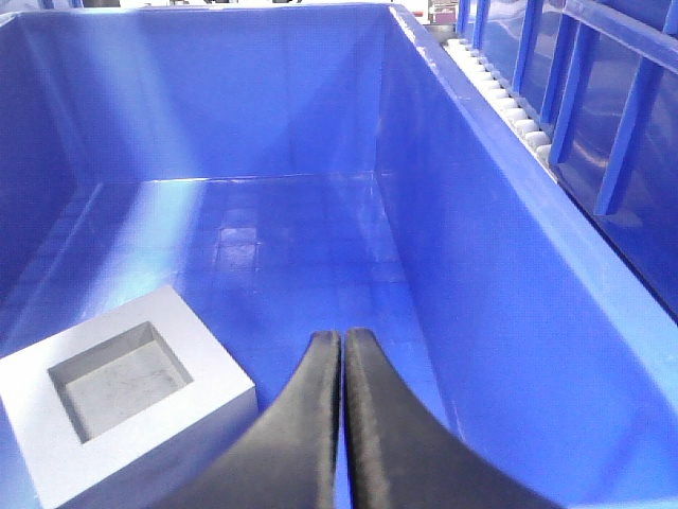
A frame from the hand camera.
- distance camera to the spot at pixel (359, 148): 54.1 cm.
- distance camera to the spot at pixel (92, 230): 47.6 cm.
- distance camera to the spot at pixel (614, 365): 14.8 cm.
